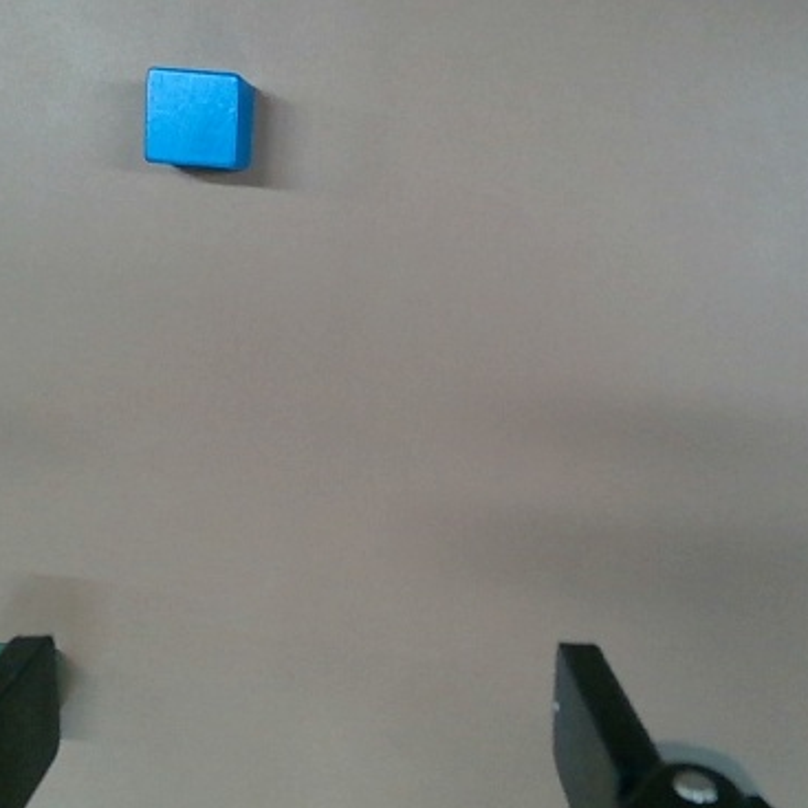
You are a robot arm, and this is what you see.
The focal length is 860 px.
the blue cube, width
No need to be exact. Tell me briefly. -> About 2 inches.
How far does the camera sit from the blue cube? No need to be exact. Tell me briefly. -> Approximately 18 inches.
